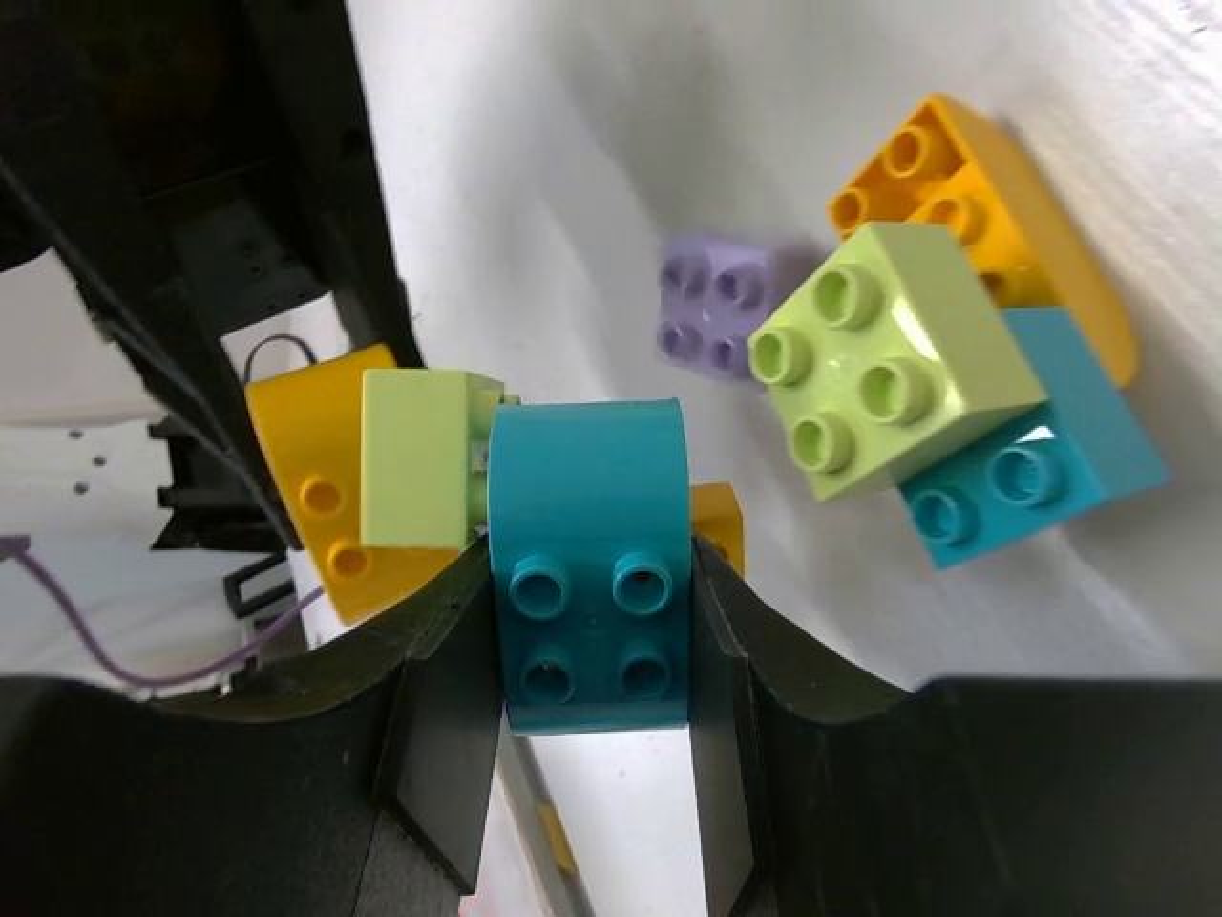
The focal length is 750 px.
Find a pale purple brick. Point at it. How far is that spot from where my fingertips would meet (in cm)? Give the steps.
Where the fingertips would meet: pixel (598, 549), depth ≈ 14.9 cm
Pale purple brick: pixel (722, 285), depth ≈ 18.4 cm
Forward = object depth − fingertip depth = 18.4 − 14.9 = 3.5 cm
Right of the fingertips ≈ 2.9 cm
Down from the fingertips ≈ -6.0 cm
Straight-line distance = √(forward² + right² + down²) = √(3.5² + 2.9² + (-6.0)²) = 7.5 cm
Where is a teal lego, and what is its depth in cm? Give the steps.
Pixel: (587, 478)
Edges: (584, 403), (597, 730)
Size in the image = √((597 − 584)² + (730 − 403)²) = 327 px
Real size ≈ 5.5 cm
Depth = focal length × real size / size in the image = 750 × 5.5 / 327 = 12.6 cm
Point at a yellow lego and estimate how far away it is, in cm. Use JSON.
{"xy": [951, 170], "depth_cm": 13.6}
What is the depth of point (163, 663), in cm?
278.6
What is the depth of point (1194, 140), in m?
0.118
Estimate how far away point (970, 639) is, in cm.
16.3
